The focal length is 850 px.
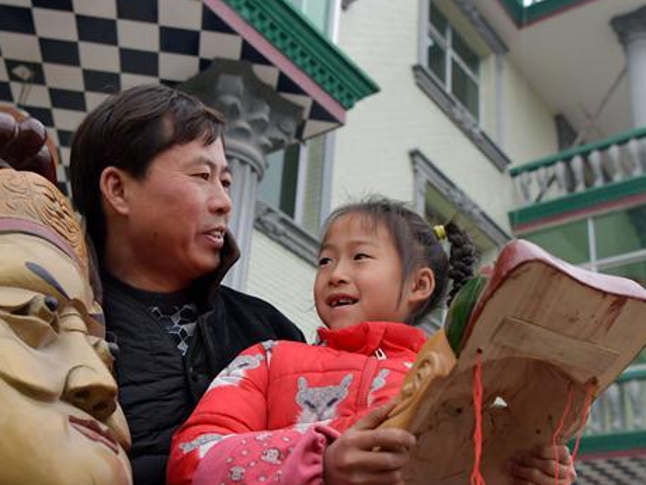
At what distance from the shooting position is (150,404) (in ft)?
4.39

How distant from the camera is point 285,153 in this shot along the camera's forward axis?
7.43 m

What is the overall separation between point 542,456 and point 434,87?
8.62m

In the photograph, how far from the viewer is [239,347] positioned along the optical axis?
5.16 ft

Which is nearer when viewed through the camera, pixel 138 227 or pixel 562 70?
pixel 138 227

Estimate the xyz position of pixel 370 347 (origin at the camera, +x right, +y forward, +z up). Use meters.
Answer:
(0.08, 1.53, -0.19)

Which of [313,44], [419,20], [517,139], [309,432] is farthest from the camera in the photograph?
[517,139]

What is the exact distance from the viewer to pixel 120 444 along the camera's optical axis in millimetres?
1041

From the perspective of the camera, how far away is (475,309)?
41.0 inches

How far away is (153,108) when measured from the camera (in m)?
1.51

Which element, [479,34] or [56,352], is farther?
[479,34]

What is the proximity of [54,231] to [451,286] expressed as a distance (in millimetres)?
1000

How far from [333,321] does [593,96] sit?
39.7 feet

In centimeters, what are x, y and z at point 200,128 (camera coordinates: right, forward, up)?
(-22, 152, 20)

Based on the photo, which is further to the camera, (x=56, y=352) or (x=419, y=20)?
(x=419, y=20)

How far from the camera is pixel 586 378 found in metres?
1.13

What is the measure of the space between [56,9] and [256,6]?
0.99 metres

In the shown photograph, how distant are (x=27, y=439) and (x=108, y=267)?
657mm

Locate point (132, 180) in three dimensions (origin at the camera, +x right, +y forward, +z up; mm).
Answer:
(-330, 1475, 106)

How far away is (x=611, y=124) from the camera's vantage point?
13383 millimetres

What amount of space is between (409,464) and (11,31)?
148 inches

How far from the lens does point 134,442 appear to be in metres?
1.28

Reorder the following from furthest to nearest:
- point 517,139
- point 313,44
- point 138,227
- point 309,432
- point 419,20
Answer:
point 517,139, point 419,20, point 313,44, point 138,227, point 309,432
